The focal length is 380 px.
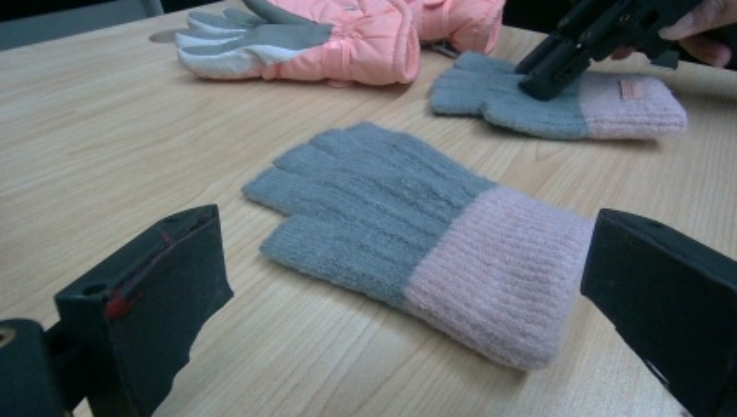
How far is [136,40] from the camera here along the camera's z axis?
0.389m

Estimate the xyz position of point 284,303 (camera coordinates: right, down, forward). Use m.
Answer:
(-0.033, 0.037, 0.149)

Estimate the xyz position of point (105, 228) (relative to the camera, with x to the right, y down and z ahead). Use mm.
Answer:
(-127, 9, 180)

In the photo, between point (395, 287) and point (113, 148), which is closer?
point (395, 287)

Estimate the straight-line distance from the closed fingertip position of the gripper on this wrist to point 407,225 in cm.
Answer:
5.3

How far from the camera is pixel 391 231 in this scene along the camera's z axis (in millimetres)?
164

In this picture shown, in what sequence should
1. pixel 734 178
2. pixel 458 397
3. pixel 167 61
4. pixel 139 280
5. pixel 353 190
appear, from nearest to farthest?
pixel 139 280, pixel 458 397, pixel 353 190, pixel 734 178, pixel 167 61

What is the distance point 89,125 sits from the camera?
10.03 inches

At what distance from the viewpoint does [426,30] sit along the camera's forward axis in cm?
33.7

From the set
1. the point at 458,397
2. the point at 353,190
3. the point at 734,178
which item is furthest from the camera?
the point at 734,178

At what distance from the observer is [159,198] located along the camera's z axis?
0.196 meters

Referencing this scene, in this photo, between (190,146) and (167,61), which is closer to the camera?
(190,146)

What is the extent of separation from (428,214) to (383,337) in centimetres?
5.9

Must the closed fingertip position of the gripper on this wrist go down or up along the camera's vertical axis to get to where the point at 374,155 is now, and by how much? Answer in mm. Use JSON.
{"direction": "up", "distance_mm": 37}

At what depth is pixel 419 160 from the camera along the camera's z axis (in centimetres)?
20.6

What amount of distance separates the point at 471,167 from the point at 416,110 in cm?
7.5

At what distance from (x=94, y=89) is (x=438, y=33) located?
291 millimetres

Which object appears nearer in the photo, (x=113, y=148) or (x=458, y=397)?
(x=458, y=397)

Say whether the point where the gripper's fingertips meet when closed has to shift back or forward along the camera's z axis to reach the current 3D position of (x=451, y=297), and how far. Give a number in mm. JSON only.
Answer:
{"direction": "forward", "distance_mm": 20}

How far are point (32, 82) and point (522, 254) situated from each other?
1.294 ft

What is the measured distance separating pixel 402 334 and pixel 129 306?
3.85 inches

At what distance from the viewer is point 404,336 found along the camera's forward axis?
13.8cm

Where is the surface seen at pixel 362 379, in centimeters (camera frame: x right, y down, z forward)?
(-0.2, 5.7, 12.6)

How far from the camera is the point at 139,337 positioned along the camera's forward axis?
0.064 meters

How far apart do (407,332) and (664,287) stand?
87 millimetres

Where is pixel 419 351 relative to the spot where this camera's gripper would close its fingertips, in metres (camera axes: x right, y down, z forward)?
(0.009, 0.043, 0.020)

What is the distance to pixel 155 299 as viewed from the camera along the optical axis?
2.65 inches
